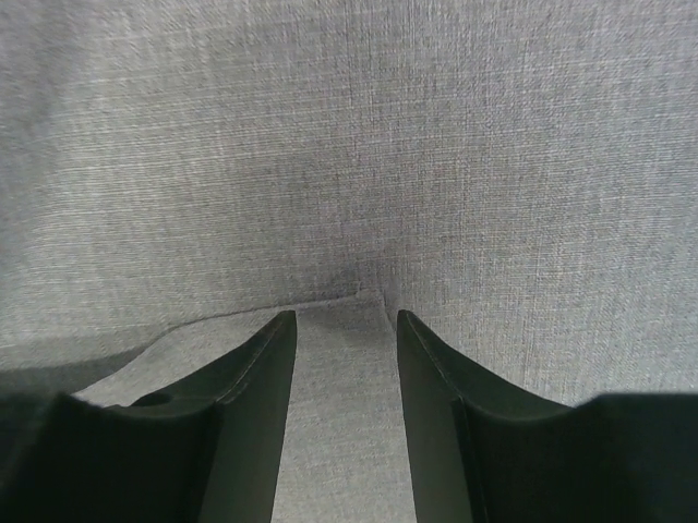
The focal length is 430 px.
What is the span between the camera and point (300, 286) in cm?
15.7

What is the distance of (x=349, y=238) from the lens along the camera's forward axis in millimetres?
150

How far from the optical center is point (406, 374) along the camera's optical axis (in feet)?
0.40

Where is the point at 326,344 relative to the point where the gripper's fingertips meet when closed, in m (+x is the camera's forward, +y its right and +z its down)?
(0.018, -0.007, 0.011)

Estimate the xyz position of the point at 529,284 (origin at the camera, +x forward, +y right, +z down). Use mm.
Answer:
(157, 66, 7)

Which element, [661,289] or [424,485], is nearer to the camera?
[424,485]

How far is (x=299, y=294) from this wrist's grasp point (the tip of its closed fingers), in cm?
2.1

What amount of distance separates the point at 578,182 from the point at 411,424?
97 mm

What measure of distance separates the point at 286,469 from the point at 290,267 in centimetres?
10.0

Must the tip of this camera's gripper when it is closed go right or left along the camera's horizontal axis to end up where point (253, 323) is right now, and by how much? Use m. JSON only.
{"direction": "left", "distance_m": 0.035}

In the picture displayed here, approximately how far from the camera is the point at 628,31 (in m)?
0.12

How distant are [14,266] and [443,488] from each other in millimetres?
162

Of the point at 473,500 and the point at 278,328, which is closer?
the point at 473,500

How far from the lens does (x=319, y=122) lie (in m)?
0.13

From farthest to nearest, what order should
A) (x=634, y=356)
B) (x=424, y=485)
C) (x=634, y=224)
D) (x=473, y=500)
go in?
(x=634, y=356) > (x=634, y=224) > (x=424, y=485) > (x=473, y=500)

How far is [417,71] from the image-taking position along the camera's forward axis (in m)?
0.13

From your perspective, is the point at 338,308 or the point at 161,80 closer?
the point at 161,80

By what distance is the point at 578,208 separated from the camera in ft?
0.48

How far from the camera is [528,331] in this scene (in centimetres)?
16.6

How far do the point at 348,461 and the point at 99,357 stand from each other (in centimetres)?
11.4

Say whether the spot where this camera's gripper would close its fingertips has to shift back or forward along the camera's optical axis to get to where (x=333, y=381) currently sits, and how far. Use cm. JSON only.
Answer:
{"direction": "forward", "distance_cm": 2.5}

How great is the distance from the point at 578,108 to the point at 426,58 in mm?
51

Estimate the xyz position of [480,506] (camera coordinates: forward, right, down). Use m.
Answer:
(0.064, 0.020, 0.036)

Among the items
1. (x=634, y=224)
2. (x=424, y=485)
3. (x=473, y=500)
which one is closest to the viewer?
(x=473, y=500)

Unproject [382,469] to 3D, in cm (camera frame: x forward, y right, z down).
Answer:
(19.4, 1.5, 9.2)

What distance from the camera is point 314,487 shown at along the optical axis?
0.20 metres

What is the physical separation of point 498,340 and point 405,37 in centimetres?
11.3
